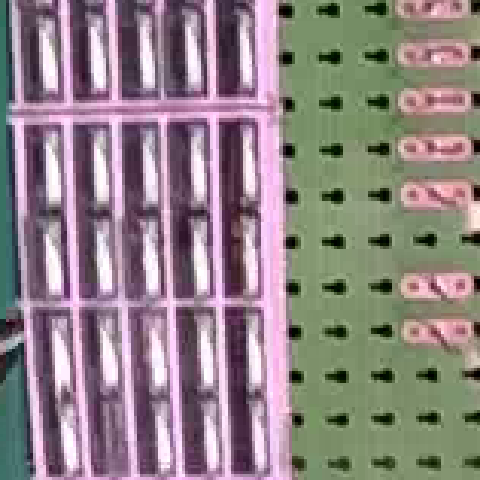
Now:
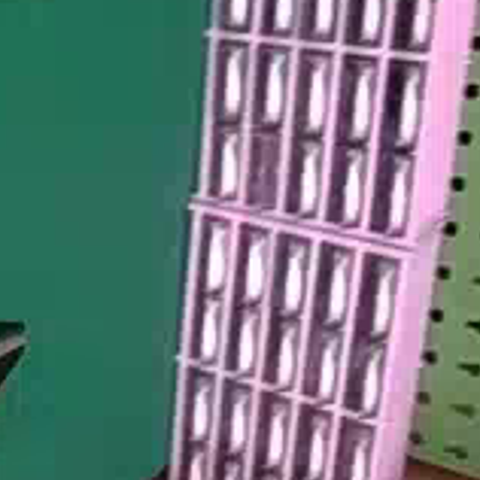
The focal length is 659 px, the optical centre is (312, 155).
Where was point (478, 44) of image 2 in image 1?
[290, 243]
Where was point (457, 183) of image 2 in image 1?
[294, 378]
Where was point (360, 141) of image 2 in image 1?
[208, 393]
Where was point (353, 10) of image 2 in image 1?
[179, 265]
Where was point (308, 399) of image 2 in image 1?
out of view
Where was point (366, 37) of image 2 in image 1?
[197, 292]
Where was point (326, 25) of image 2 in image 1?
[153, 285]
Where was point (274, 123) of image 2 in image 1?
[112, 389]
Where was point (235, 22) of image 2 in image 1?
[49, 292]
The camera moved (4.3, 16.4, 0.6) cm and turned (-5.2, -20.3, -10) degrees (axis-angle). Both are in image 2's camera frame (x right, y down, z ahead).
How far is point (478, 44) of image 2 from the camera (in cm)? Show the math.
In image 1: (290, 243)
Lens distortion: small
Corrected for the turn = (290, 243) rotated by (5.2, 20.3, 10) degrees = (518, 201)
Shift in y = 201 - 44 = 157 px
Pixels from centre = 201 - 155 = 46 px
Depth = (focal length * move down - pixels from centre * move ahead) / shift = (659 * 16.4 - 46 * 0.6) / 157 = (10807.6 - 27.6) / 157 = 10780 / 157 = 68.7 cm
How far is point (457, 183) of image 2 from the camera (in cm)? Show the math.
In image 1: (294, 378)
Lens distortion: small
Corrected for the turn = (294, 378) rotated by (5.2, 20.3, 10) degrees = (496, 335)
Shift in y = 335 - 183 = 152 px
Pixels from centre = 335 - 155 = 180 px
Depth = (focal length * move down - pixels from centre * move ahead) / shift = (659 * 16.4 - 180 * 0.6) / 152 = (10807.6 - 108) / 152 = 10699.6 / 152 = 70.4 cm
